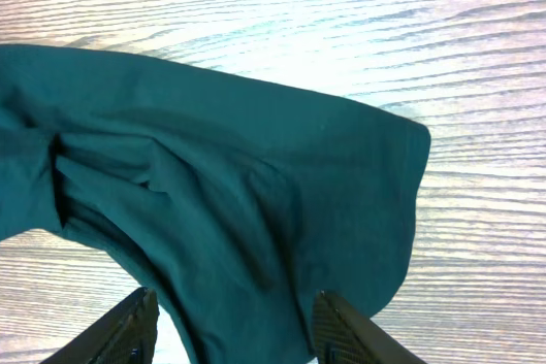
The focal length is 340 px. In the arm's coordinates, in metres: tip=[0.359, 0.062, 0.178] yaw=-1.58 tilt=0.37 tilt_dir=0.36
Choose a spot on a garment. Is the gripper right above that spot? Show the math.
Garment: at (234, 179)
Spot straight below the gripper: (265, 210)
Gap right in the picture ≈ -0.024 m
Gap up in the picture ≈ 0.024 m
Picture right, in the arm's axes = (cos(yaw), sin(yaw)) = (cos(-1.58), sin(-1.58)) = (-0.009, -1.000)
Picture up, in the arm's axes = (-sin(yaw), cos(yaw)) = (1.000, -0.009)
Move = gap right * picture right + gap up * picture up = -0.024 * (-0.009, -1.000) + 0.024 * (1.000, -0.009) = (0.024, 0.024) m
New position = tip + move = (0.359, 0.062) + (0.024, 0.024) = (0.383, 0.086) m
Distance to move = sqrt(0.024^2 + 0.024^2) = 0.034 m
Lined up (within 0.02 m)? 0.034 >= 0.02, so no
